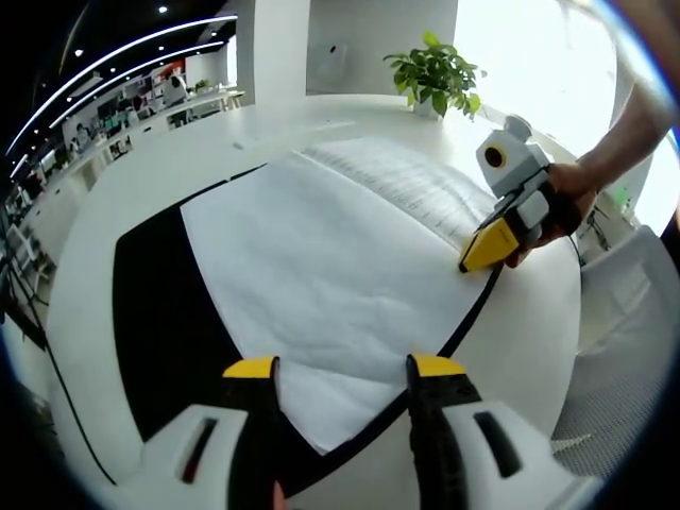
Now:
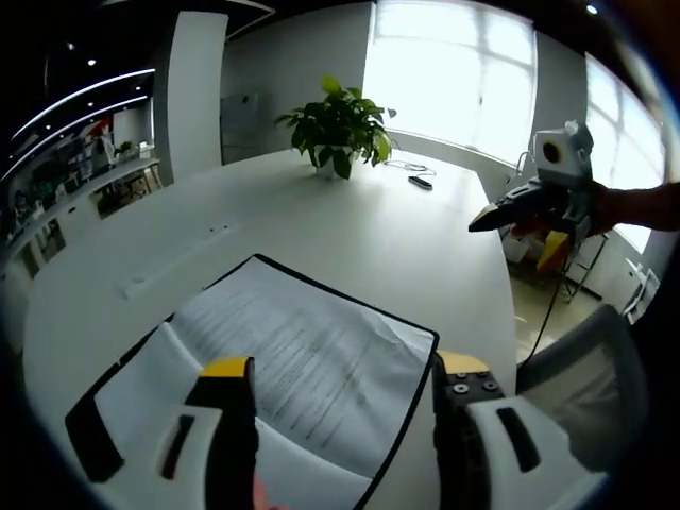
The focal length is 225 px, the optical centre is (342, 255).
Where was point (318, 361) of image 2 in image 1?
[438, 187]
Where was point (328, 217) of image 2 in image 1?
[430, 133]
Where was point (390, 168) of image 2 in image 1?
[476, 125]
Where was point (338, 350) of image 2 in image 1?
[452, 187]
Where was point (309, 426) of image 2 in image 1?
[436, 218]
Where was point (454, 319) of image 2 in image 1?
hidden
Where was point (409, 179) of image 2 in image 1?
hidden
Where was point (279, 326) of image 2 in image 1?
[405, 166]
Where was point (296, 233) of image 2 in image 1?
[406, 134]
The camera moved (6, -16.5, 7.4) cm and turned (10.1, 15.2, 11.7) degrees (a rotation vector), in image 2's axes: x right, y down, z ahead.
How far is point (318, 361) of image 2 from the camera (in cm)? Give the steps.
In image 1: (438, 187)
Lens distortion: too large to triangulate
Depth ≈ 21.7 cm
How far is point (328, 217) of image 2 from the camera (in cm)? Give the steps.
In image 1: (430, 133)
Lens distortion: too large to triangulate
Depth ≈ 51.4 cm
